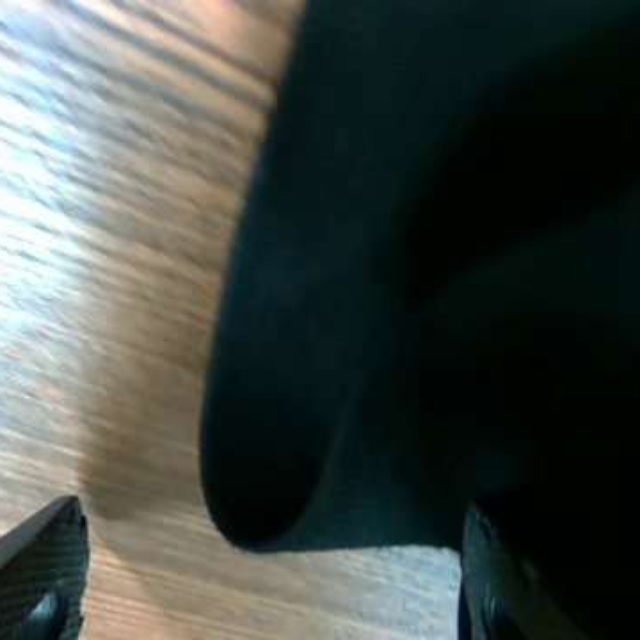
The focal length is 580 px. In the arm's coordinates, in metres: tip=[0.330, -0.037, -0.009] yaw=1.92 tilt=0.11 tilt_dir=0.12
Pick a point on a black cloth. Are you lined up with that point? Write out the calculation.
Black cloth: pixel (532, 335)
Where the gripper would land: (272, 511)
Gap right in the image ≈ 0.035 m
Gap up in the image ≈ 0.036 m
Image right, in the arm's axes = (cos(yaw), sin(yaw)) = (cos(1.92), sin(1.92)) = (-0.342, 0.940)
Image up, in the arm's axes = (-sin(yaw), cos(yaw)) = (-0.940, -0.342)
Move = gap right · image right + gap up · image up = 0.035 · (-0.342, 0.940) + 0.036 · (-0.940, -0.342) = (-0.046, 0.021) m
New position = tip + move = (0.330, -0.037) + (-0.046, 0.021) = (0.284, -0.016) m
Length of the move = √((-0.046)² + 0.021²) = 0.051 m
Lined up (within 0.02 m)? 0.051 ≥ 0.02, so no
